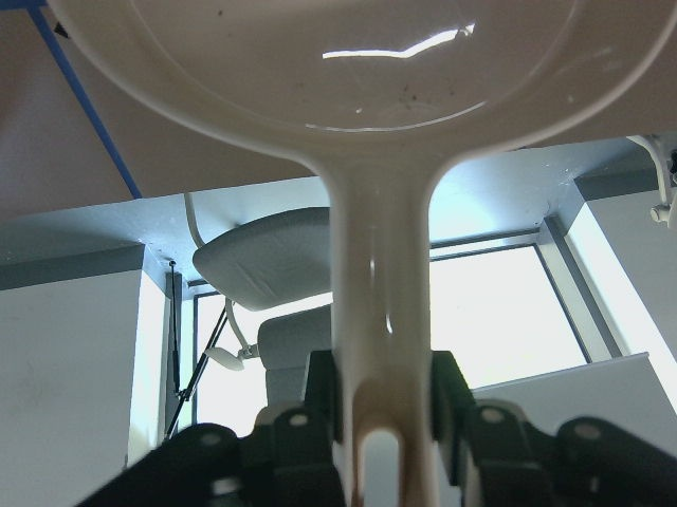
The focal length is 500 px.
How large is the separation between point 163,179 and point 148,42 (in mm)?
415

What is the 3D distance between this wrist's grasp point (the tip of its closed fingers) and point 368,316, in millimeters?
27

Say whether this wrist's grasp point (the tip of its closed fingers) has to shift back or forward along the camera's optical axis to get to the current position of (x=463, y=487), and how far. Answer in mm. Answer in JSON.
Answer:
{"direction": "back", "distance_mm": 52}

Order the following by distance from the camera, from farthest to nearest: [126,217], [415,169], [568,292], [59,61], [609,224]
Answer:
[568,292], [609,224], [126,217], [59,61], [415,169]

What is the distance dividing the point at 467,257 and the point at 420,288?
2352 mm

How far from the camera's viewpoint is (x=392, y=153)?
15.5 cm

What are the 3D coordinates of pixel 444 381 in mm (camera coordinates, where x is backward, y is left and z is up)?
(-133, -26, -35)

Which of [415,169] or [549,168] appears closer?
[415,169]

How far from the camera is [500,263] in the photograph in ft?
7.877

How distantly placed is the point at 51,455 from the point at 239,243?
0.915 m

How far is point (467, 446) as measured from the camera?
0.104 meters

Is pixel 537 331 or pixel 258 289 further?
pixel 537 331

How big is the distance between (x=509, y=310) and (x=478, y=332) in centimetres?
18.8

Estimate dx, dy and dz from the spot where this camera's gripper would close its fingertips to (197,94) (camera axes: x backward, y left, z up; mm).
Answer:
(-28, 68, 98)

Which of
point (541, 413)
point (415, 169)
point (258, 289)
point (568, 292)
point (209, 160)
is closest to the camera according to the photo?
point (415, 169)

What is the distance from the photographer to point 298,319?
1.615 metres

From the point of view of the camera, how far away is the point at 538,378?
1.701 m

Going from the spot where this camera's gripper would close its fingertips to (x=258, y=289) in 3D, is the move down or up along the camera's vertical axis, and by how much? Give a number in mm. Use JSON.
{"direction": "down", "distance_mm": 78}

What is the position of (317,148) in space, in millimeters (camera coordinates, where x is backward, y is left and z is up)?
(-158, 9, 33)

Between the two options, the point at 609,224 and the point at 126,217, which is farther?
the point at 609,224

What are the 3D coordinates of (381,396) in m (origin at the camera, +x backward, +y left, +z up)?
(-0.138, -0.010, -0.040)

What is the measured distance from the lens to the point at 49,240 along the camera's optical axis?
184.2 cm

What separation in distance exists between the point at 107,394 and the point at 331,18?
171.8cm

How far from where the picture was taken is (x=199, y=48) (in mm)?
191

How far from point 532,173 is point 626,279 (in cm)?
54.6

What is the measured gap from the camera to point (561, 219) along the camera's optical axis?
7.437 ft

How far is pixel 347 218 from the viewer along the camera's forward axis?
149mm
